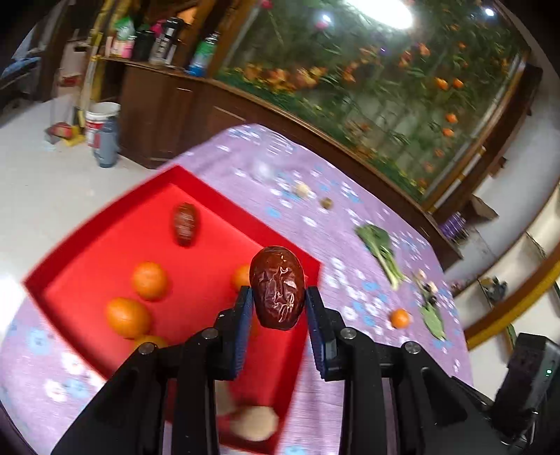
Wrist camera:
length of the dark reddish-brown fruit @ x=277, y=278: 0.049 meters
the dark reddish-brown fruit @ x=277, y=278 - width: 0.029 meters
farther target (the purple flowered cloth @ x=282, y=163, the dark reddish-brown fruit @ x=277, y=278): The purple flowered cloth
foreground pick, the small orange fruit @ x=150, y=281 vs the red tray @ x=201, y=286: The small orange fruit
